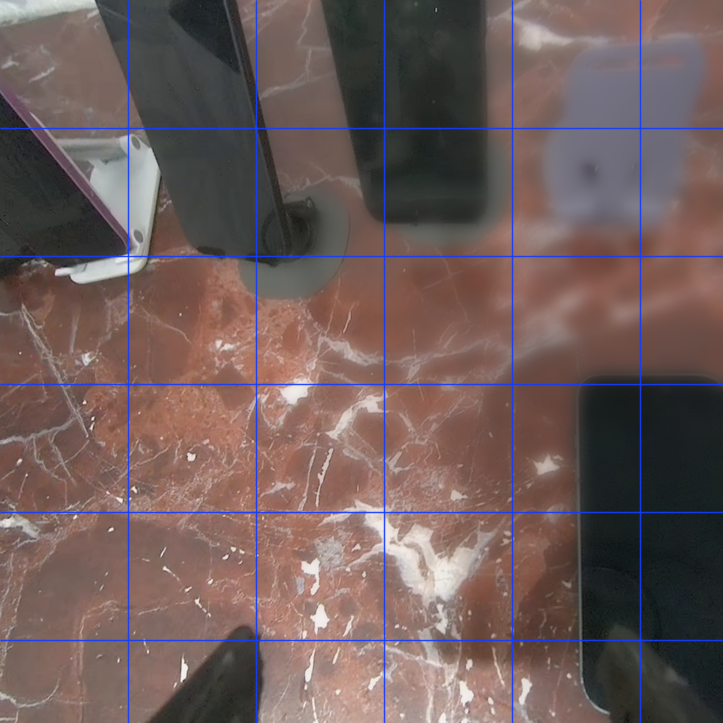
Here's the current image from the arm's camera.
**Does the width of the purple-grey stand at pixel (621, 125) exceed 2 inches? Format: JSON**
{"value": true}

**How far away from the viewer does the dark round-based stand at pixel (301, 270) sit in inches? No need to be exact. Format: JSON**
{"value_in": 12}

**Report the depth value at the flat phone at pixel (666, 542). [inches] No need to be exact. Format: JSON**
{"value_in": 8}

